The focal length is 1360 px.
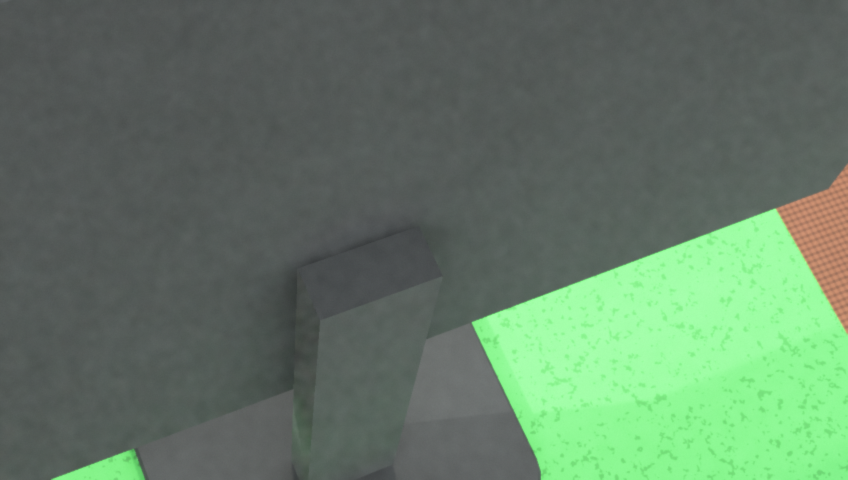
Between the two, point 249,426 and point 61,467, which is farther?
point 249,426

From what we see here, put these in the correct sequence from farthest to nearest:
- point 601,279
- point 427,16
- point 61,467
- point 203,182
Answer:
point 601,279 → point 61,467 → point 203,182 → point 427,16

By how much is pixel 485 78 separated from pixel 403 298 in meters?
0.12

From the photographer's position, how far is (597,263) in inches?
28.55

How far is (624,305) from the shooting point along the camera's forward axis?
880mm

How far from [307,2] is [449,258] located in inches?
9.69

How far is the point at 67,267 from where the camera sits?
48.1 cm

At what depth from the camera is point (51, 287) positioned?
0.49 metres

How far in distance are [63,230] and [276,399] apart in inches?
14.82

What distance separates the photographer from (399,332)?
1.988ft

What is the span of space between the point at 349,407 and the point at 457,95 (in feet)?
0.76

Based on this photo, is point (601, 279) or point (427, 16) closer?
point (427, 16)

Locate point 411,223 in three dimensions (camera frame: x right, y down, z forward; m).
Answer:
(-0.005, -0.007, 0.574)

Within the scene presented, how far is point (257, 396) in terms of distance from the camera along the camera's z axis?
684 mm

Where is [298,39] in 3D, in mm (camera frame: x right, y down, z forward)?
(-38, -61, 415)

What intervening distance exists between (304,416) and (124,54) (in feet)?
1.10

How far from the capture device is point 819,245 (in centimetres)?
188.6

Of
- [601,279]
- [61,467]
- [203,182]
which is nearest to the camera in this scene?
[203,182]

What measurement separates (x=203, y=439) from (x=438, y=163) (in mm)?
336

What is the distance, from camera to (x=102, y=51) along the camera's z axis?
379 mm

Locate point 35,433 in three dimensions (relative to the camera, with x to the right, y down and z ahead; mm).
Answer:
(-173, 86, 604)

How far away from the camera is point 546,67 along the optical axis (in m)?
0.50

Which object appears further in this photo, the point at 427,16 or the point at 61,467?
the point at 61,467
